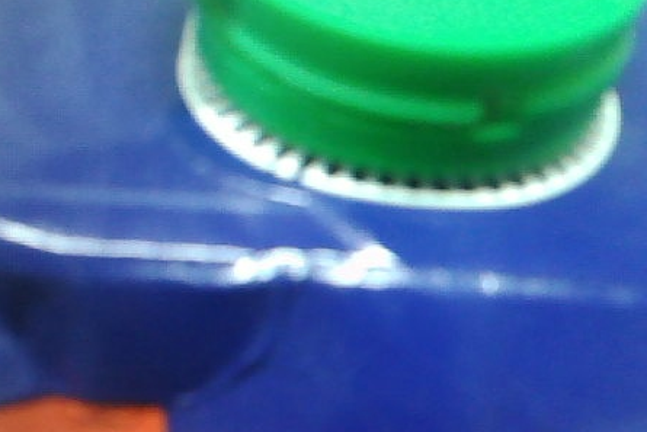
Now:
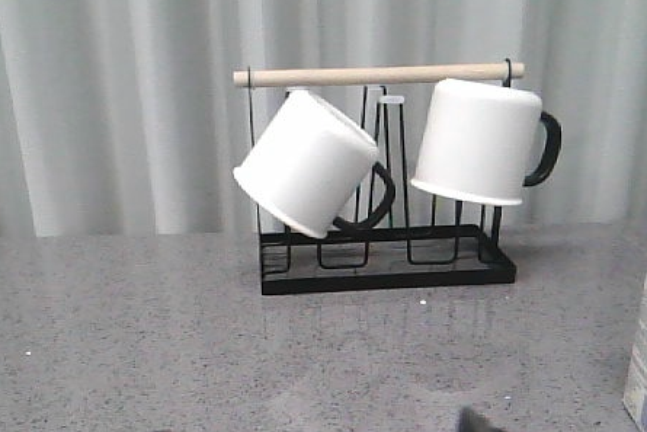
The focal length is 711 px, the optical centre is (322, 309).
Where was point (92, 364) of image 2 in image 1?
out of view
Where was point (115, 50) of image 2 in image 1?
out of view
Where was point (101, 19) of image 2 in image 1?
out of view
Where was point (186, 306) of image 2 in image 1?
out of view
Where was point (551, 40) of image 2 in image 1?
out of view
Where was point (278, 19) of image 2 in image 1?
out of view
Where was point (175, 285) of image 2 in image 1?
out of view
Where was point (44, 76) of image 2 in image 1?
out of view
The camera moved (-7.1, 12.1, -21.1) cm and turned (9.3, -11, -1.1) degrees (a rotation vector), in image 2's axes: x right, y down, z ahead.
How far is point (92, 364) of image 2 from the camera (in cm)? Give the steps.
In image 1: out of view, so can't triangulate
Estimated depth ≈ 51.7 cm
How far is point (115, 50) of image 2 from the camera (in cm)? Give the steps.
In image 1: out of view, so can't triangulate
Estimated depth ≈ 73.1 cm
